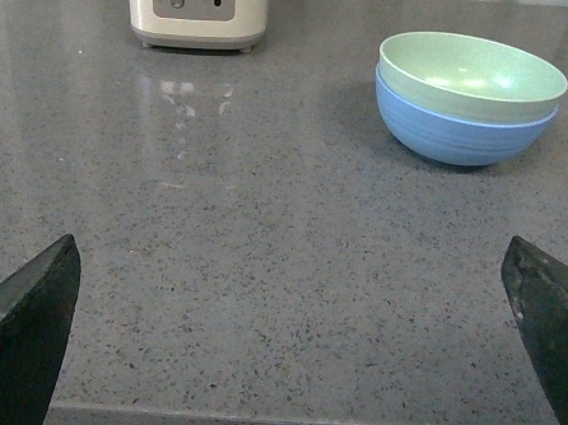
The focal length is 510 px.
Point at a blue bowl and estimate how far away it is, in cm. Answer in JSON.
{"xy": [445, 139], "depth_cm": 35.1}
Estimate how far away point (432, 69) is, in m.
0.443
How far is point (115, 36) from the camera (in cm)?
60.9
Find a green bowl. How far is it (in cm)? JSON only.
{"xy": [456, 75], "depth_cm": 44.3}
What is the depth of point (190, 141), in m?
0.410
